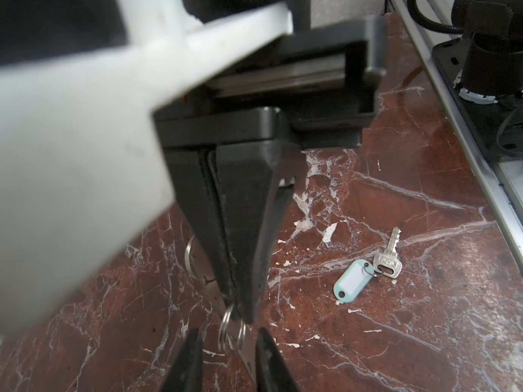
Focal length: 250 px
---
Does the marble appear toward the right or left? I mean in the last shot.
right
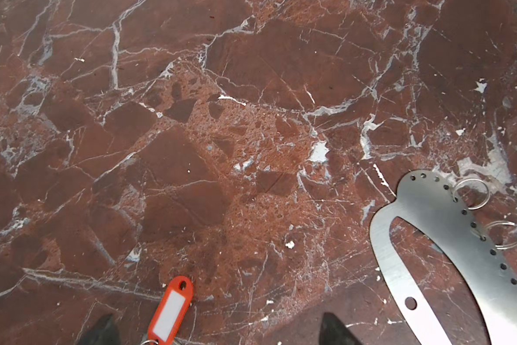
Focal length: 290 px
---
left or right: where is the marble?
left
